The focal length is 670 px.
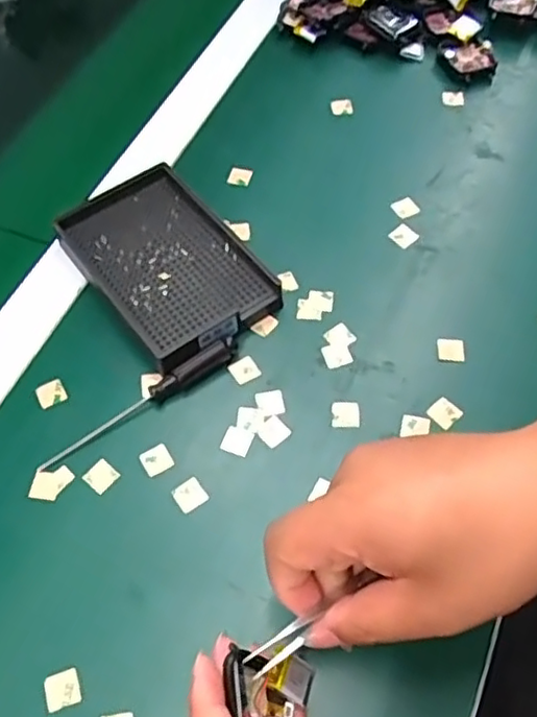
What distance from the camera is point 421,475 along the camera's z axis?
25.8 centimetres

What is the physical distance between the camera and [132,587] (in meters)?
0.340

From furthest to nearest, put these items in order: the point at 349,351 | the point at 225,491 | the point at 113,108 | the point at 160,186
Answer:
the point at 113,108
the point at 160,186
the point at 349,351
the point at 225,491

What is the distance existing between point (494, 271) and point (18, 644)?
0.350 m

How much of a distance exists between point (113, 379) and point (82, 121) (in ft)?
3.590

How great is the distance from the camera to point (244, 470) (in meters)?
0.370

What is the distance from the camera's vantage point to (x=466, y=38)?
549 millimetres

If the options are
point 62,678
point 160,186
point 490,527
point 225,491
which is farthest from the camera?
point 160,186

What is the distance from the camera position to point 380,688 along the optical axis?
0.316 metres

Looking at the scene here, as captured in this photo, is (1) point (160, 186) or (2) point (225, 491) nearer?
(2) point (225, 491)

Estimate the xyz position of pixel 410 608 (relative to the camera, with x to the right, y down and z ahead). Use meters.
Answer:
(0.056, 0.099, 0.263)

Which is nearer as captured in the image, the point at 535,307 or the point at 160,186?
the point at 535,307

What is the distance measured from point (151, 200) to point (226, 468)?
7.79 inches

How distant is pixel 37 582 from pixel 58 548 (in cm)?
2.0

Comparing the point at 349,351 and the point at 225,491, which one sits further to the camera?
the point at 349,351

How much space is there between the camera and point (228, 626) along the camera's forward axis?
1.077 feet

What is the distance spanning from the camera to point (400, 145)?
0.501m

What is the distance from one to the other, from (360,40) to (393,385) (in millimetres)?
325

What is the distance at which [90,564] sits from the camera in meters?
0.345

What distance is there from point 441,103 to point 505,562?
392 millimetres

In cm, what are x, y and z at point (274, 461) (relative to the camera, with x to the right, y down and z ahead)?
(0.3, 5.8, 37.3)

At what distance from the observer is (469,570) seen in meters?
0.251

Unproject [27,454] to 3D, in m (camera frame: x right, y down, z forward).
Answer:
(-0.137, 0.055, 0.379)
